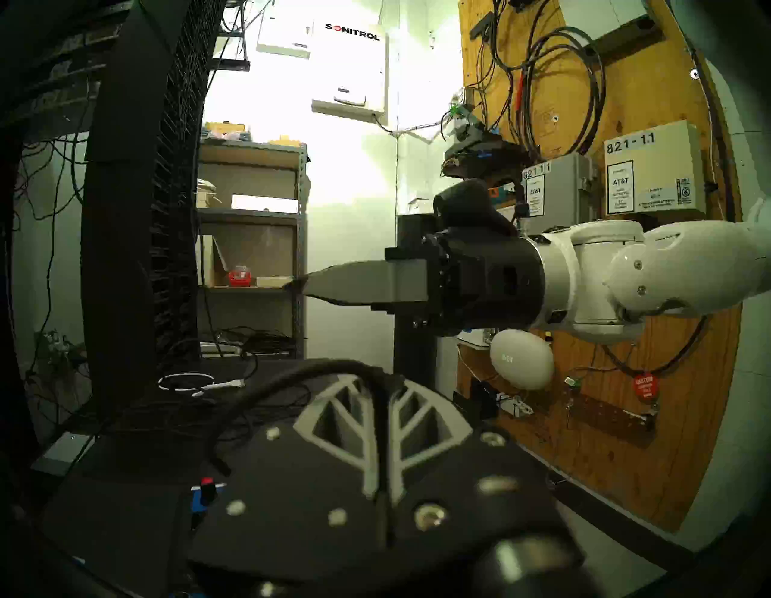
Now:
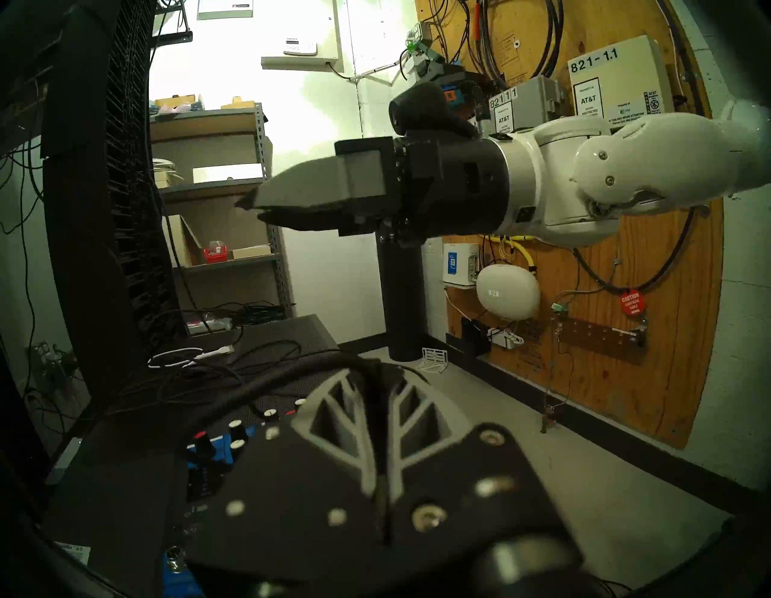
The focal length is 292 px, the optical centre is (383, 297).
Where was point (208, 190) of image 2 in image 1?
[243, 217]
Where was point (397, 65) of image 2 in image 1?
[437, 125]
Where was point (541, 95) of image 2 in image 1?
[574, 173]
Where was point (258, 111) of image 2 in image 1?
[303, 152]
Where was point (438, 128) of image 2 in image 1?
[481, 227]
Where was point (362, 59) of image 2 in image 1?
[405, 115]
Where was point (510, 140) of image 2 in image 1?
[547, 243]
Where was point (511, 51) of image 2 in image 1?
[549, 125]
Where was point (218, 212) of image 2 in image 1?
[248, 238]
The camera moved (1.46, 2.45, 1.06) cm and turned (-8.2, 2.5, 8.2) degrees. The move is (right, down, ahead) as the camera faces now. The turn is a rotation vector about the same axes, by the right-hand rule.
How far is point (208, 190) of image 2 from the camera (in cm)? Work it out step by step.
Match in image 1: (243, 217)
Lens distortion: too large to triangulate
Depth by eye ≈ 135.7 cm
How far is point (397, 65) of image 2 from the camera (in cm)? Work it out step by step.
Match in image 1: (437, 125)
Lens distortion: too large to triangulate
Depth by eye ≈ 165.1 cm
